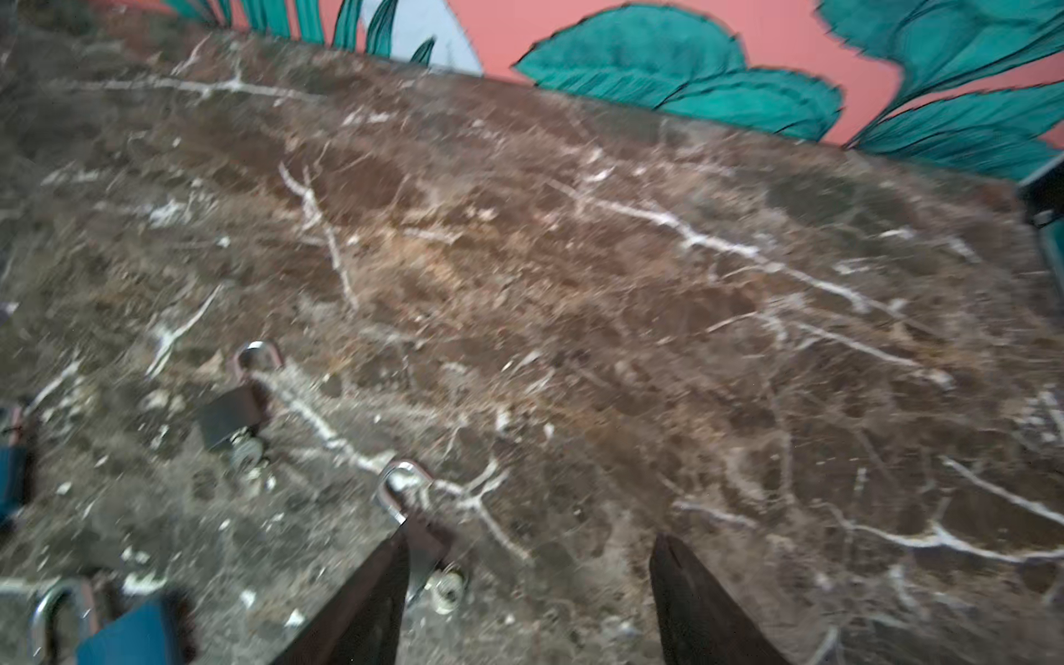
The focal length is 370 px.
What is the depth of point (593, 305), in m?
0.278
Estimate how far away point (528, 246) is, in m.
0.299
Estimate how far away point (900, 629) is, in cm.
19.7
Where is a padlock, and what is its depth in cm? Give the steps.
Pixel: (230, 419)
Edge pixels: (225, 452), (250, 342)
Size in pixels = √((250 − 225)² + (452 − 342)²) = 113 px
Physical size ≈ 7.0 cm
Depth = focal length × physical size ÷ size in pixels = 370 × 7.0 ÷ 113 = 22.9 cm
